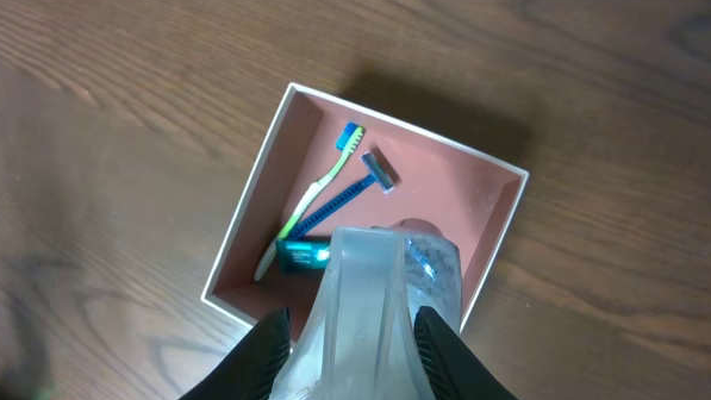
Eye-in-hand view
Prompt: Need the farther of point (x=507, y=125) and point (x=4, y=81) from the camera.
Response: point (x=4, y=81)

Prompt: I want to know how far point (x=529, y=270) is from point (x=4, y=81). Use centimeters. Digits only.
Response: 65.1

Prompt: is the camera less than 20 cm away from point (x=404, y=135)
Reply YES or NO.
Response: NO.

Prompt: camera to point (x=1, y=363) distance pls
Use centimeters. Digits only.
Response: 46.3

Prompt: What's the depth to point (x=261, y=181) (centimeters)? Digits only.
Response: 31.8

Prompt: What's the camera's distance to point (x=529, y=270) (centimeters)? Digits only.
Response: 34.5

